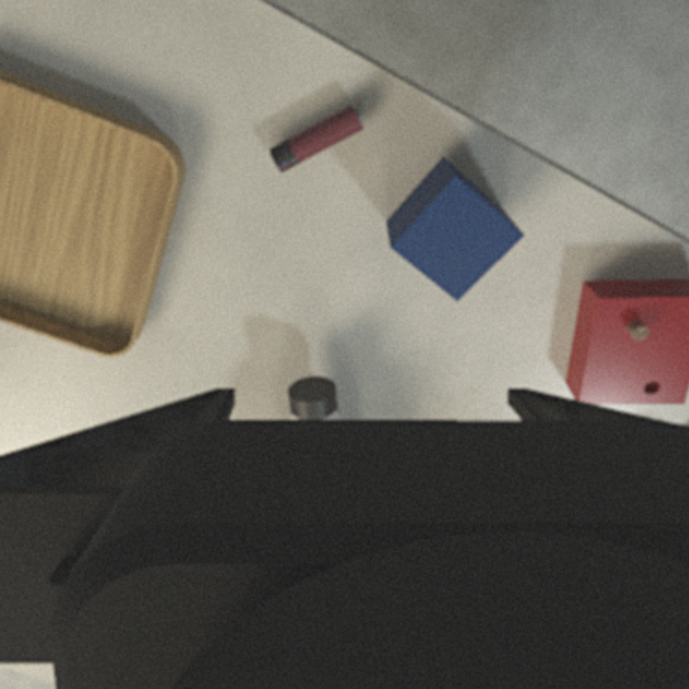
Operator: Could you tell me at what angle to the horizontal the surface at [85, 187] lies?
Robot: 0 degrees
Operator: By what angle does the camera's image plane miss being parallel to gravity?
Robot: 62 degrees
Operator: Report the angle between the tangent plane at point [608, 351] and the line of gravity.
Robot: 90 degrees
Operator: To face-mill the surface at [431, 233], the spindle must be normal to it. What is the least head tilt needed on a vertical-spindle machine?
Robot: 0 degrees
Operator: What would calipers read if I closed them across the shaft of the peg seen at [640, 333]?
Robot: 1 centimeter
